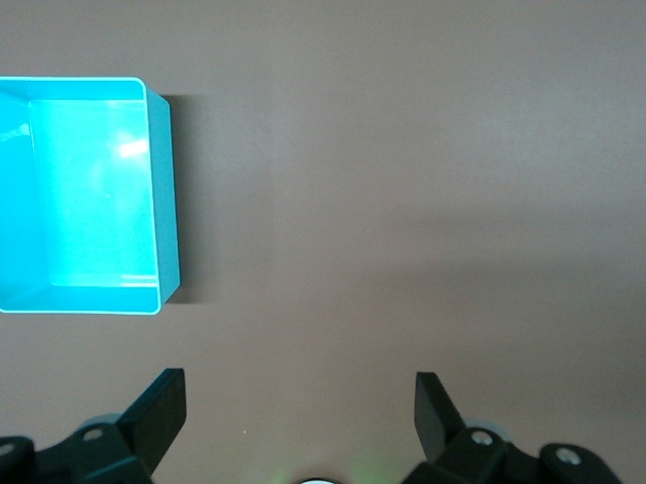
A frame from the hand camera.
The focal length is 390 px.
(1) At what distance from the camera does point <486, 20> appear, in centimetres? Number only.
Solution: 57.3
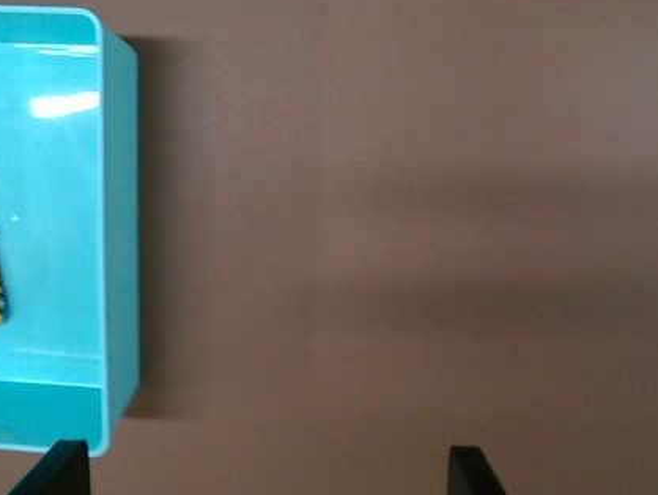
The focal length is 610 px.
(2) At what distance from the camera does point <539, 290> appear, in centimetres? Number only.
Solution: 52.6
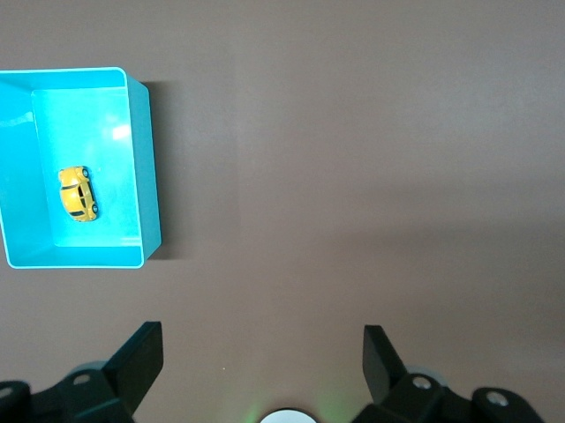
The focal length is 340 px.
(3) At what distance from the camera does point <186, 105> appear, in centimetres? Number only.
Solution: 62.1
